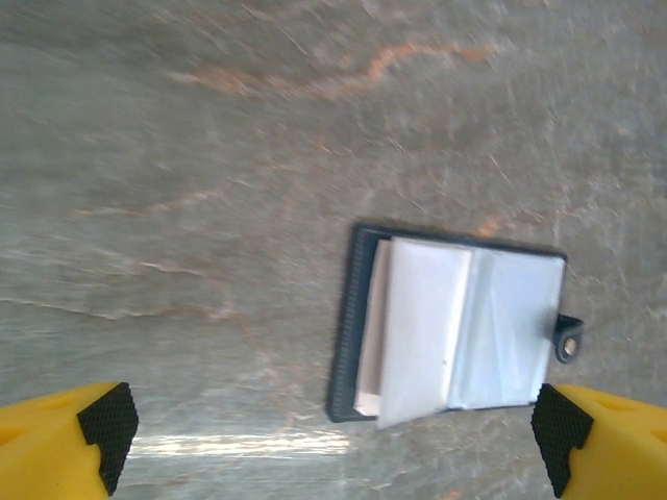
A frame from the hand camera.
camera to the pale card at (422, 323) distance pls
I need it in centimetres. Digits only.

22.1

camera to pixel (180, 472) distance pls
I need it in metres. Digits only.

0.187

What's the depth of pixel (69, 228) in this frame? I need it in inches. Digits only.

6.2

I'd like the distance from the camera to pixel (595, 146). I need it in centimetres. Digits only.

27.5

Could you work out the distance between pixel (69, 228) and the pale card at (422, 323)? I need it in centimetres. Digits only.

17.1

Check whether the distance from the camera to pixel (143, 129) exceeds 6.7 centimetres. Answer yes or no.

yes

